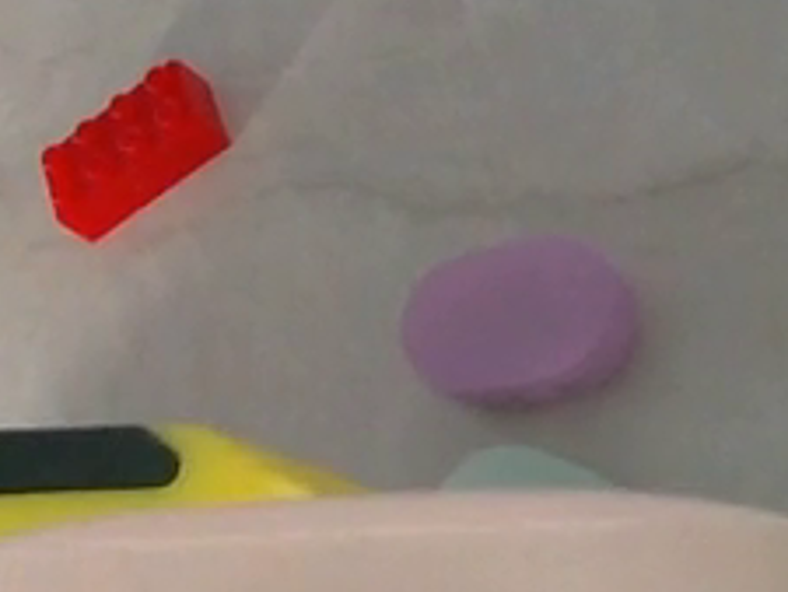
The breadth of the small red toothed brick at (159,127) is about four centimetres.
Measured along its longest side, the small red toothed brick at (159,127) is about seven centimetres.
